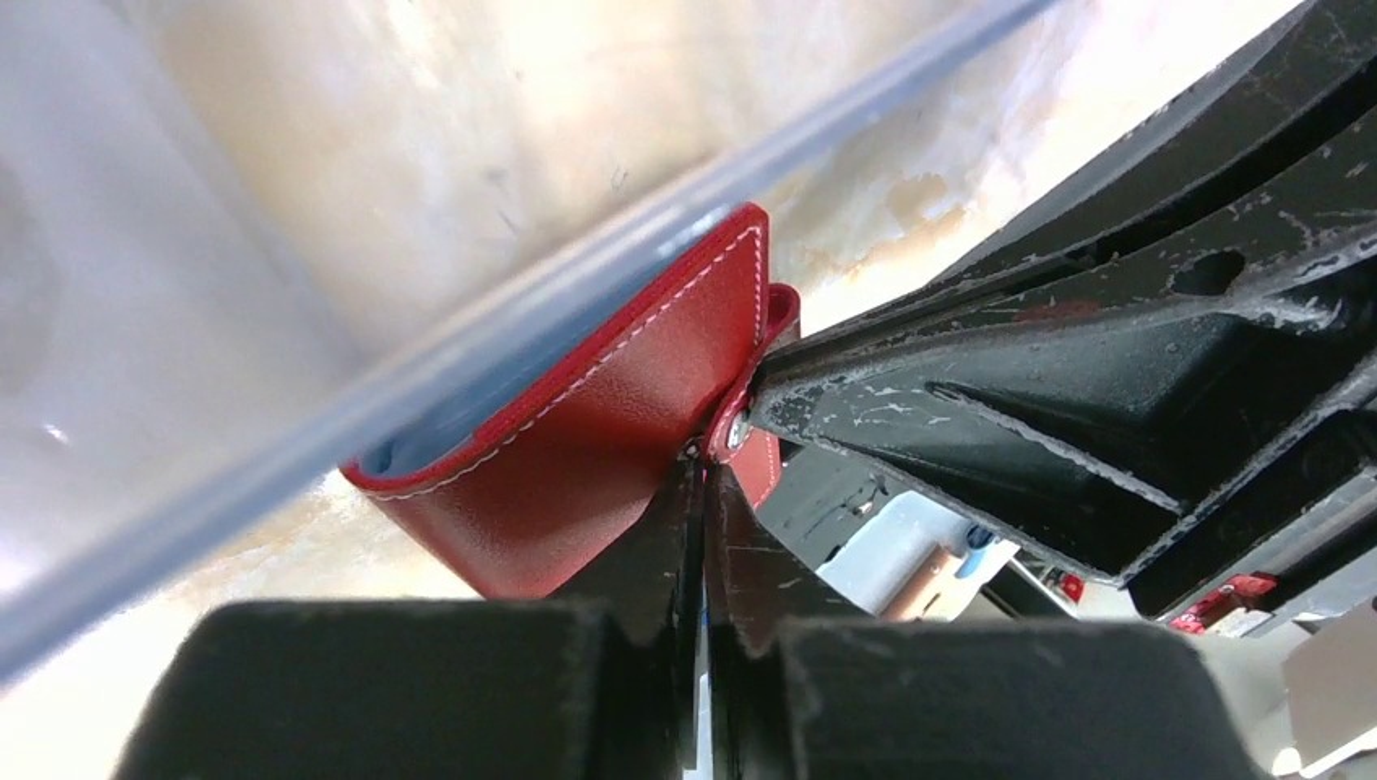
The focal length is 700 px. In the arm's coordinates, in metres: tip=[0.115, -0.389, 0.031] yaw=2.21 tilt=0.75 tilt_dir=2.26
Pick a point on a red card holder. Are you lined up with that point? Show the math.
Red card holder: pixel (538, 491)
Spot straight below the gripper: (644, 431)
Offset right in the image: about -0.034 m
Offset up in the image: about 0.029 m (as if seen from straight overhead; perspective puts the point's pixel below the landing spot)
Image right, in the arm's axes = (cos(yaw), sin(yaw)) = (cos(2.21), sin(2.21)) = (-0.597, 0.803)
Image up, in the arm's axes = (-sin(yaw), cos(yaw)) = (-0.803, -0.597)
Move = offset right * image right + offset up * image up = -0.034 * (-0.597, 0.803) + 0.029 * (-0.803, -0.597) = (-0.003, -0.045) m
Target = tip + move = (0.115, -0.389) + (-0.003, -0.045) = (0.112, -0.434) m
Length of the move = sqrt((-0.003)^2 + (-0.045)^2) = 0.045 m
Lined up (within 0.02 m)? 0.045 >= 0.02, so no
